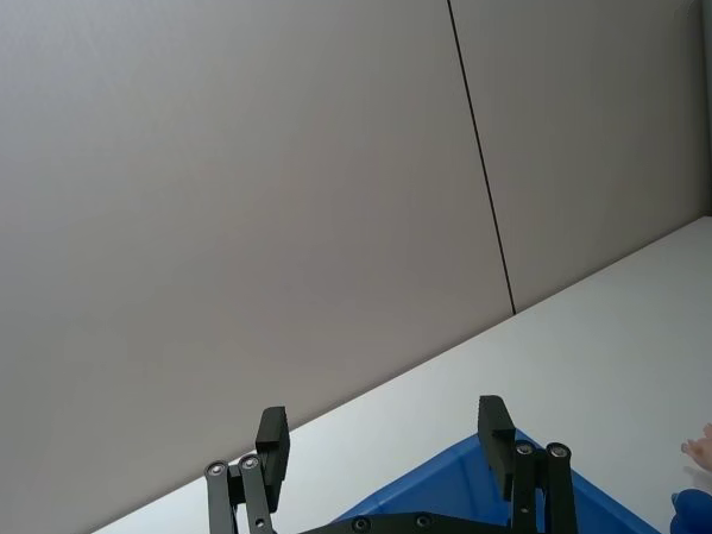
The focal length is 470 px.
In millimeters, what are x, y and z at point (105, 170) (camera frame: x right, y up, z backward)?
(-243, 93, -449)

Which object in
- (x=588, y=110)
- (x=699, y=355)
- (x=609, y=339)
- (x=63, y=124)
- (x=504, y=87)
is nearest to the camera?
(x=63, y=124)

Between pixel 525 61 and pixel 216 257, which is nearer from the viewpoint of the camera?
pixel 216 257

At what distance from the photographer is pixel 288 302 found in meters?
0.546

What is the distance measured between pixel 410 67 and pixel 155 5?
28.1 centimetres

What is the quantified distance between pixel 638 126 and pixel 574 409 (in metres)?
0.478

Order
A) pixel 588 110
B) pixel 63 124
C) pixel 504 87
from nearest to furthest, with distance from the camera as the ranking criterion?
1. pixel 63 124
2. pixel 504 87
3. pixel 588 110

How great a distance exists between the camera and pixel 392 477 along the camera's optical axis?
45.2 centimetres

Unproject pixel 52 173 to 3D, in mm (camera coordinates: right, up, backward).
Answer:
(-283, 88, -433)

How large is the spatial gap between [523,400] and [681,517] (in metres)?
0.244

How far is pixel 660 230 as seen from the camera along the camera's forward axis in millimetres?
768

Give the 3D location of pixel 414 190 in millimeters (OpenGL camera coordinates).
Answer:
(73, 95, -586)

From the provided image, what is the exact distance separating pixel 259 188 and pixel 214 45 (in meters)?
0.149

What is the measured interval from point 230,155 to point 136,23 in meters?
0.147

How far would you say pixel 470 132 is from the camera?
1.970ft

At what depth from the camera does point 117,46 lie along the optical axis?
1.426ft

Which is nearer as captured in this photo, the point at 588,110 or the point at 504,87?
the point at 504,87

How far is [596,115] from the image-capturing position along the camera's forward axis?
0.670 m

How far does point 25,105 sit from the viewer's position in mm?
415

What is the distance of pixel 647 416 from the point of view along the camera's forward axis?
436 millimetres

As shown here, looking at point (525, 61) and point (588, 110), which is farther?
point (588, 110)

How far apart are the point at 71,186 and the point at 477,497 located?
45.4cm

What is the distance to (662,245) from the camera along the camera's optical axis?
74.1cm
